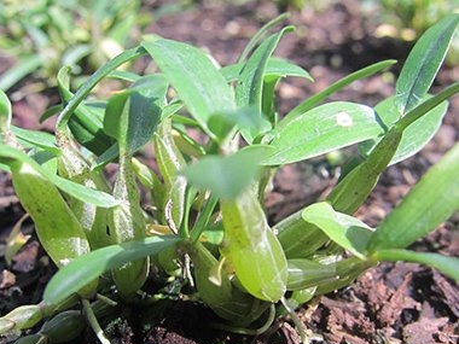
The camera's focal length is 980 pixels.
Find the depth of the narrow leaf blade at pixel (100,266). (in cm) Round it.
19 cm
